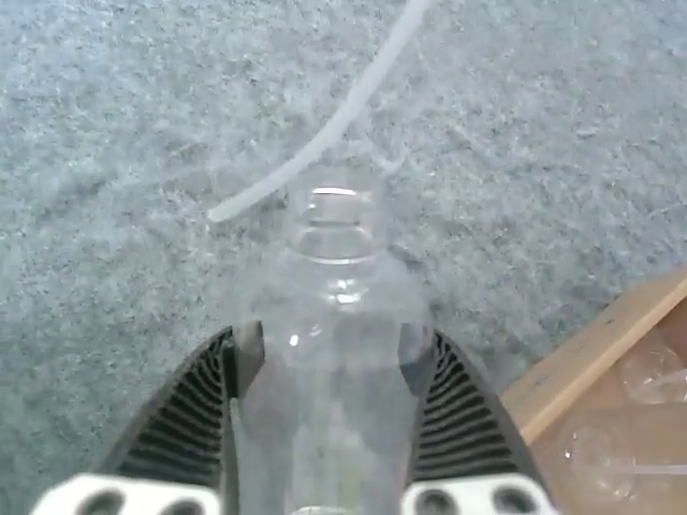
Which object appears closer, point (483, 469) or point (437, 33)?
point (483, 469)

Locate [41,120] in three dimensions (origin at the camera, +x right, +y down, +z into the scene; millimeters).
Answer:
(-139, -62, 216)

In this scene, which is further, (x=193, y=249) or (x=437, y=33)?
(x=437, y=33)

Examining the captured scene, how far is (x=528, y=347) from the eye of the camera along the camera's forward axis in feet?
0.75

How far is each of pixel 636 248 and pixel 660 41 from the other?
6.47 inches

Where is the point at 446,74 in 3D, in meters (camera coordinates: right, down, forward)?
(0.052, -0.104, 0.273)

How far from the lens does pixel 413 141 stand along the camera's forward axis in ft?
0.83

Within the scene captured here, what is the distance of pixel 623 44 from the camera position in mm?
315

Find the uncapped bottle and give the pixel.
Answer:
(336,252)

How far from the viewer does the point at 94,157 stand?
21.6 centimetres

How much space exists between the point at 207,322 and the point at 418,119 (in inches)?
5.90

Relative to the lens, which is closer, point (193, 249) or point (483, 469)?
point (483, 469)

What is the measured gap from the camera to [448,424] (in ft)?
0.32

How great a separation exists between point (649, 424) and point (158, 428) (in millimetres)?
234

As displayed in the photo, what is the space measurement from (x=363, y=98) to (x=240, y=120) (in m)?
0.07

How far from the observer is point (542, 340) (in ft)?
0.76

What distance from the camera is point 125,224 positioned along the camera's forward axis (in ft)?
0.69

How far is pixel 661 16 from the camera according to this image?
13.19 inches
